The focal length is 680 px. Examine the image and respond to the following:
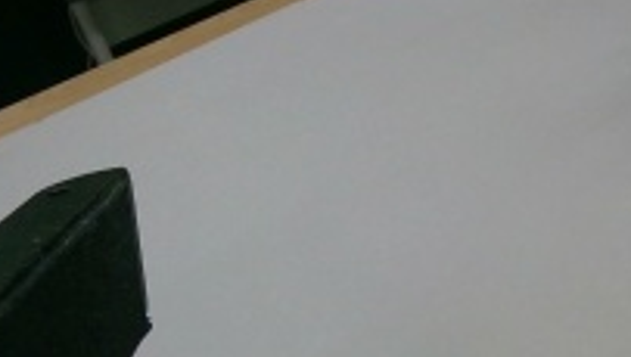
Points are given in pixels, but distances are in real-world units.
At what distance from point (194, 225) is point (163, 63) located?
0.22m

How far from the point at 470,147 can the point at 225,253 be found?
0.398 ft

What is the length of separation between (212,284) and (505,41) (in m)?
0.23

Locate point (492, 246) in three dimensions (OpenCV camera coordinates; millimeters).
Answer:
(68, 26, 253)

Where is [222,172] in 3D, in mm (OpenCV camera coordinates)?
(-47, -3, 349)

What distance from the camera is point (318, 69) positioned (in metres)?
0.42

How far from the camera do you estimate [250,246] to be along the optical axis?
0.957 ft

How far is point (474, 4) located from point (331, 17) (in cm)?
10.1

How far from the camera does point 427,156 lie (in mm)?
313

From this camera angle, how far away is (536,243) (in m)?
0.25

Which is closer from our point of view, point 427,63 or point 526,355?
point 526,355

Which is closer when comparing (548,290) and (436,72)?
(548,290)

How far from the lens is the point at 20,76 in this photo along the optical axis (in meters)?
1.94

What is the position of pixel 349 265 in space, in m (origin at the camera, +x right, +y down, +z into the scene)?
(0.014, 0.035, 0.265)

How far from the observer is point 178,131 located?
399 millimetres

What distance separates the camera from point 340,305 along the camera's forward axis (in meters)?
0.25

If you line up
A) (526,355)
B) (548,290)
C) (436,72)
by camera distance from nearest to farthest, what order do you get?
1. (526,355)
2. (548,290)
3. (436,72)

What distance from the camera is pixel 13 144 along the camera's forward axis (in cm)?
44.3

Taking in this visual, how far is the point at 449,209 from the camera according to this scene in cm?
27.8

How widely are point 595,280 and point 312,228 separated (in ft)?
0.39

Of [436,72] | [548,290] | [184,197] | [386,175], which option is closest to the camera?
[548,290]

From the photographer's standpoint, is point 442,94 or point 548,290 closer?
point 548,290
